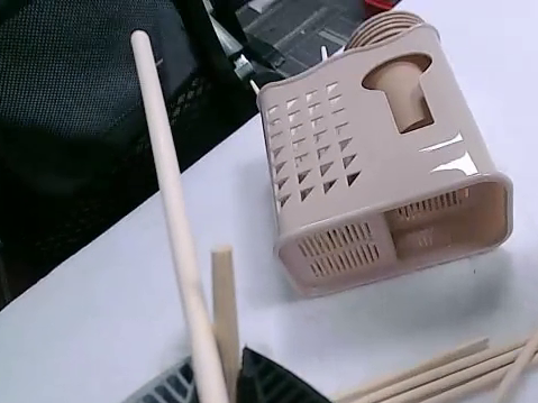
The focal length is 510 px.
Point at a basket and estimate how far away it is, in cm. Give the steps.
Pixel: (376, 191)
Endpoints: (275, 210), (470, 114)
Apparent span = sqrt((470 - 275)^2 + (210 - 114)^2) = 217 px
Physical span ≈ 12.3 cm
Distance = focal length * physical span / apparent span = 510 * 12.3 / 217 = 28.9 cm
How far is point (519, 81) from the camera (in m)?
0.351
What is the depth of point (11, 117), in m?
0.643
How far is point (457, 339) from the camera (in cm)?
28.6
